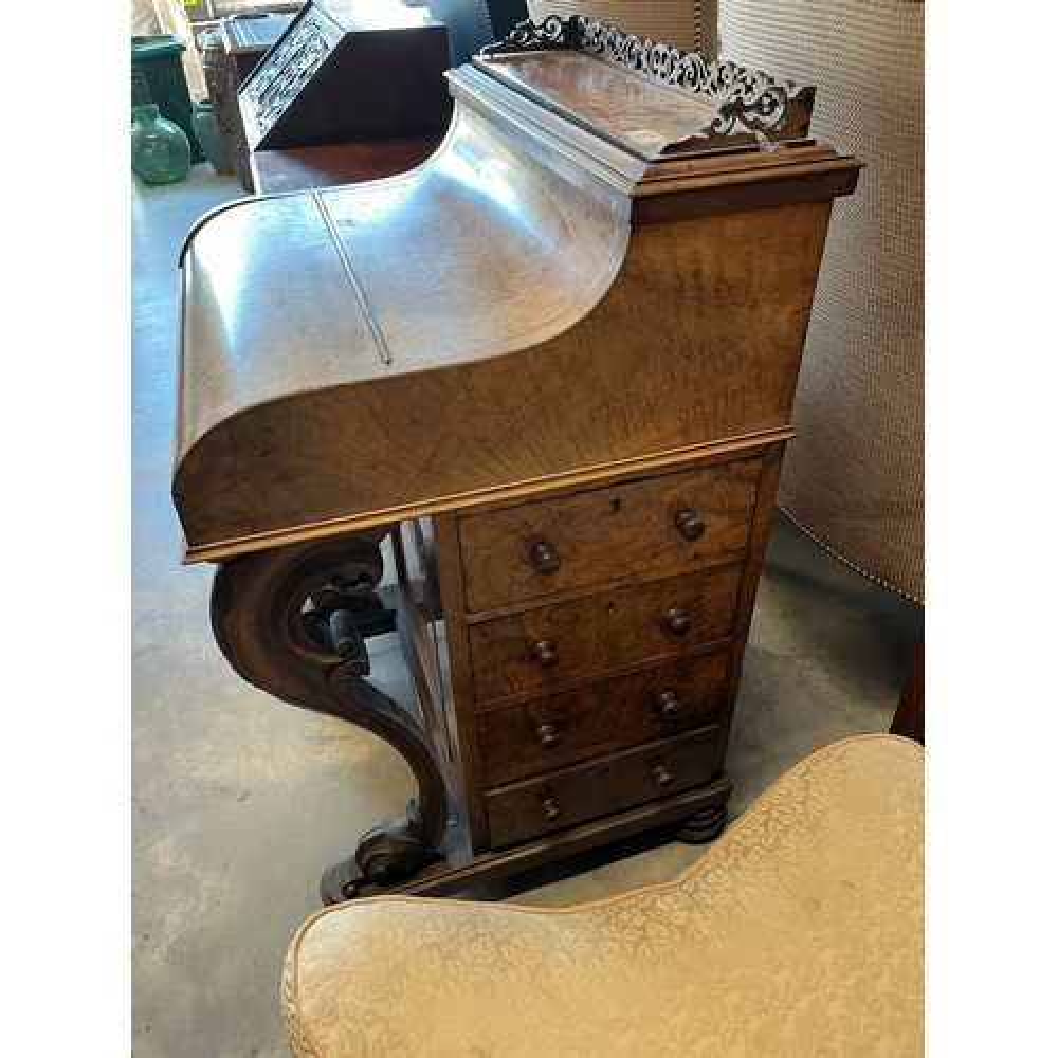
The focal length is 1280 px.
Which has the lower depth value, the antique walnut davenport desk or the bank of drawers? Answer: the antique walnut davenport desk
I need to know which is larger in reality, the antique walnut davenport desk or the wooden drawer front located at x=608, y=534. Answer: the antique walnut davenport desk
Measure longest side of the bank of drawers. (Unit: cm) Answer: 53 centimeters
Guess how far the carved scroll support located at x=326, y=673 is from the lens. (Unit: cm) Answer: 161 centimeters
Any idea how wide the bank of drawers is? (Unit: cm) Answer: 37 centimeters
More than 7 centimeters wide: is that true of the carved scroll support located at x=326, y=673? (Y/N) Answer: Y
